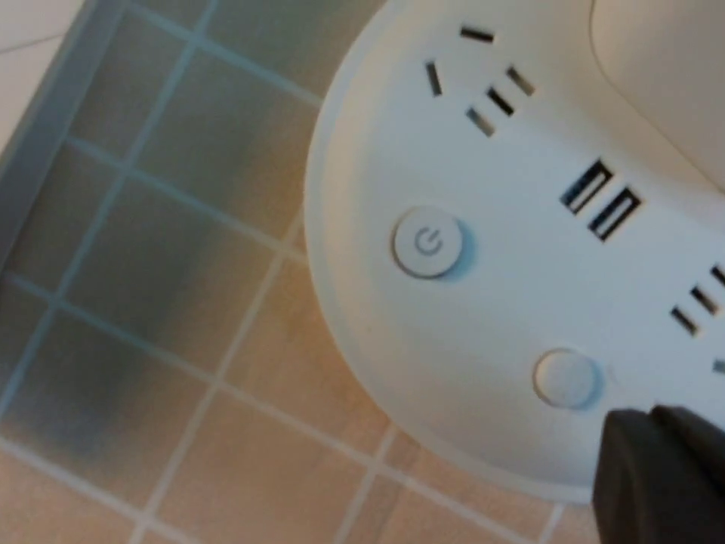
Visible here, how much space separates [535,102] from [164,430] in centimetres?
12.4

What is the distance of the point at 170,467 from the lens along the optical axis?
0.182 meters

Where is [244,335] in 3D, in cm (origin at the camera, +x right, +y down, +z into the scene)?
(-3.1, 1.7, 18.4)

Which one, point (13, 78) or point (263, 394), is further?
point (263, 394)

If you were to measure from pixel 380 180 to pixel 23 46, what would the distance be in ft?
0.264

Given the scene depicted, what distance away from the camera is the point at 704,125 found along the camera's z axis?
0.431 feet

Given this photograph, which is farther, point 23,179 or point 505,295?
point 23,179

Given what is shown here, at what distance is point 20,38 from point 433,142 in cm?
9.1

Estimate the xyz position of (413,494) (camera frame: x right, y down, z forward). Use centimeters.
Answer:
(1.3, 5.8, 17.9)

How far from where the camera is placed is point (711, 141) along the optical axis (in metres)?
0.134

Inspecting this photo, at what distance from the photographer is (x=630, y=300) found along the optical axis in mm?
147

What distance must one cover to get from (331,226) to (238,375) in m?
0.054

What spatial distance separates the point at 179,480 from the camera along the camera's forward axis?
0.182m

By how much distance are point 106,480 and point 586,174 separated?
0.143 metres

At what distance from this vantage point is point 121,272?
0.611 ft

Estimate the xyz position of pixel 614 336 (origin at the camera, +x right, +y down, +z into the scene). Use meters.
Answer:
(0.055, 0.014, 0.147)

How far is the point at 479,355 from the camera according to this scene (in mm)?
148

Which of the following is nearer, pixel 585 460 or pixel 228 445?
pixel 585 460

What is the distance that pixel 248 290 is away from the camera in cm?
18.4

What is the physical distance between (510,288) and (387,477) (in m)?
0.065

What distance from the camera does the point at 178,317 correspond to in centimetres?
18.5
